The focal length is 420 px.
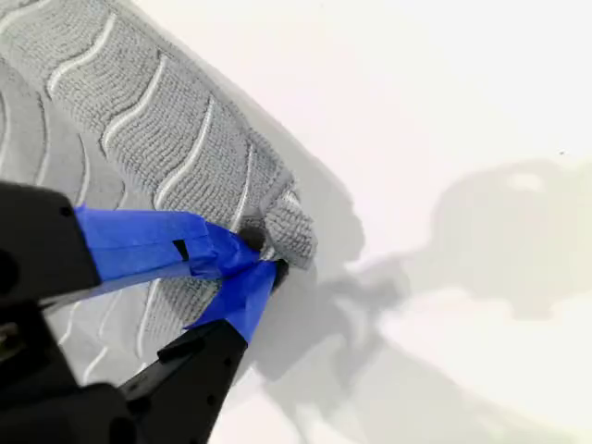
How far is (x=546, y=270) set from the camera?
14.8 cm

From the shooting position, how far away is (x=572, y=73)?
5.29 inches

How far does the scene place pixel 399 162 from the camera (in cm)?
16.1

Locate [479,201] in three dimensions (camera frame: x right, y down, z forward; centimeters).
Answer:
(6.6, -0.7, 15.3)

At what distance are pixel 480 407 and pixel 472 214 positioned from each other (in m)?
0.076

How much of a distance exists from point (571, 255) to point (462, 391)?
6.6 cm

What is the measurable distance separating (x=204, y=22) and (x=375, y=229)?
4.32 inches

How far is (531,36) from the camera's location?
0.135 m

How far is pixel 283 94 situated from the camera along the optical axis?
17.0 centimetres

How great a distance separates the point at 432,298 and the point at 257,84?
111 mm

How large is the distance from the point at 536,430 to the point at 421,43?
0.148m

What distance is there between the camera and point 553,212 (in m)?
0.144

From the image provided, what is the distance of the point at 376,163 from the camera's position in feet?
0.538

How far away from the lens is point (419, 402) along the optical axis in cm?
17.2

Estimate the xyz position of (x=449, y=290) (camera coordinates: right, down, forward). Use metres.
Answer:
(0.058, 0.027, 0.162)

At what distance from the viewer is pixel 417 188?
0.524 ft

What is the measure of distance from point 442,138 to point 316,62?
5.6cm

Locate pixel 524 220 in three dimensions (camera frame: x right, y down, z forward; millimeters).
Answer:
(80, 0, 148)
